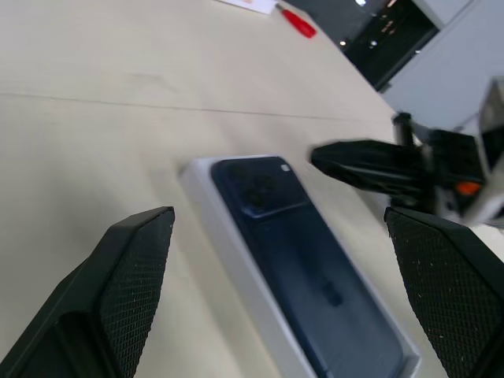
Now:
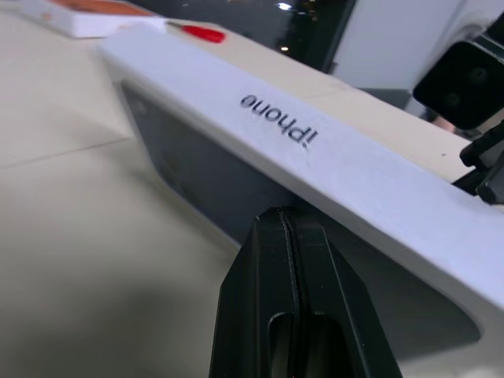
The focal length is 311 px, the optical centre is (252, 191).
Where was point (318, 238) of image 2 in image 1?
on the gripper
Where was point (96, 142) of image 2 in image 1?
[225, 109]
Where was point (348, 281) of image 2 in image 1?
on the gripper
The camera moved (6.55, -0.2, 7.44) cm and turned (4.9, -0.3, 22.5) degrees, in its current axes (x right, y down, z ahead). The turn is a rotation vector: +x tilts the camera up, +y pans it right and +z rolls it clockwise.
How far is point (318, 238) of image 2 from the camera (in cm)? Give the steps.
Same point in image 1: it moves with the camera, so can't triangulate
Estimated depth ≈ 7.3 cm
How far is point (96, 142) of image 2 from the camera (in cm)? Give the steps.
Same point in image 1: (225, 109)
Lens distortion: small
Corrected for the turn = (225, 109) rotated by (-4.9, 0.3, -22.5) degrees = (203, 152)
Disparity in x = 203 − 96 = 107 px
Pixels from centre = 203 − 252 = -49 px
Depth = (focal length × move right − pixels from centre × move ahead) ÷ disparity = (311 × 6.55 − (-49) × 7.44) ÷ 107 = (2037.05 − (-364.56)) ÷ 107 = 2401.61 ÷ 107 = 22.4 cm
